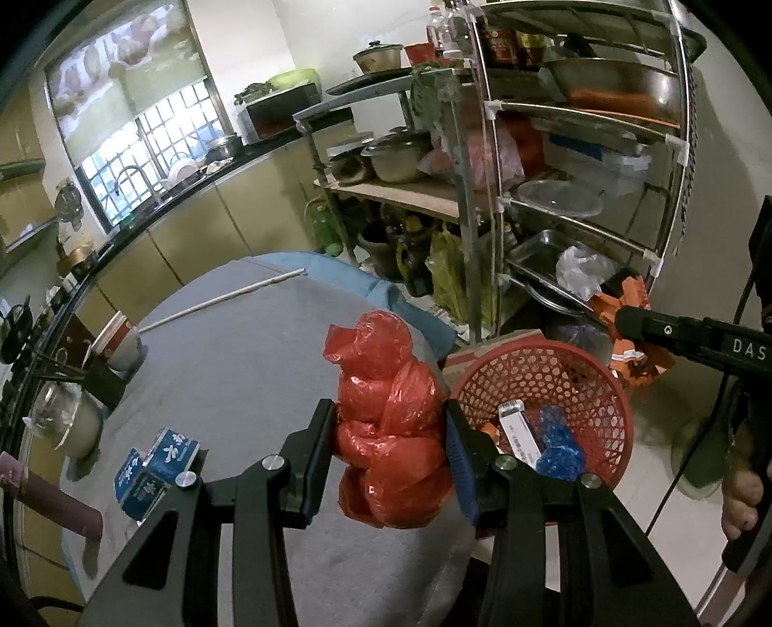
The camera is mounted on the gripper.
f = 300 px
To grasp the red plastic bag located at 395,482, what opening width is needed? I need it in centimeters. 3.9
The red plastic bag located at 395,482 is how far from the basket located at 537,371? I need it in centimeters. 37.1
